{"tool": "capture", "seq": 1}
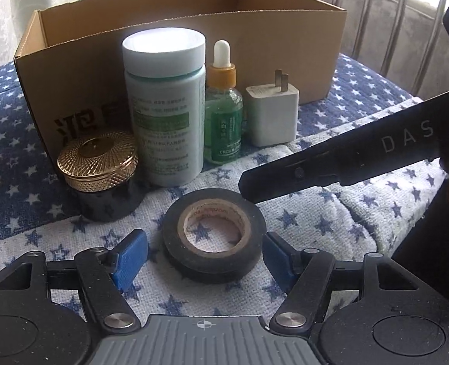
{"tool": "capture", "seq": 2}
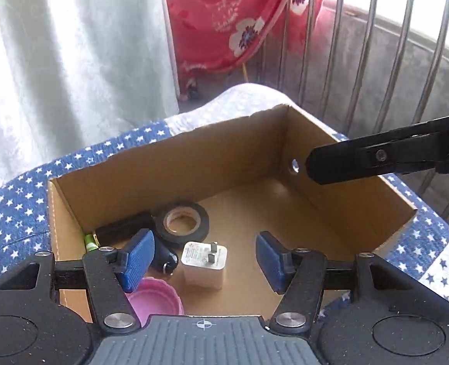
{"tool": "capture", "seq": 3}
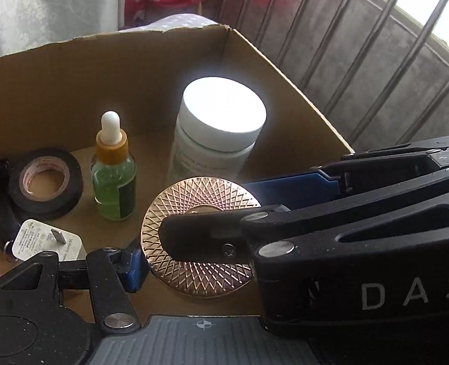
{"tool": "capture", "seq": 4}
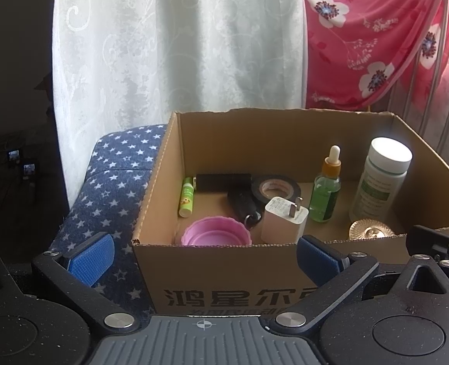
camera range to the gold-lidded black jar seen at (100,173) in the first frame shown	5.3 inches
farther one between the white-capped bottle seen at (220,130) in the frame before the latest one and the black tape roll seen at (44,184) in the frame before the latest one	The black tape roll
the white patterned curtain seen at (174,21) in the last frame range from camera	31.2 inches
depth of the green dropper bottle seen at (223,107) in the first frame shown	6.6 inches
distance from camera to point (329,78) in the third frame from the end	45.8 inches
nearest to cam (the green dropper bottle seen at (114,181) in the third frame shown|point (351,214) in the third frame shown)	Point (351,214) in the third frame shown
